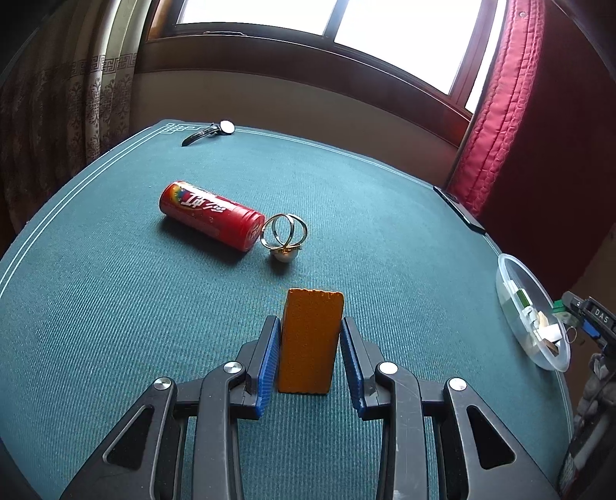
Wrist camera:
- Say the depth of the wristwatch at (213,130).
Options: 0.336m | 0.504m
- 0.336m
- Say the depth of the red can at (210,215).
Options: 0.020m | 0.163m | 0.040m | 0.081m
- 0.163m
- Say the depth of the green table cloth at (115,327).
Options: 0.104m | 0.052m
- 0.104m
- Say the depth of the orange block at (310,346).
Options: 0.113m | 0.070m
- 0.113m
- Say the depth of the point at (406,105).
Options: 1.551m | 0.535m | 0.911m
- 0.535m
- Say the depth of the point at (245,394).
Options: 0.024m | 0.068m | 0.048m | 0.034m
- 0.068m
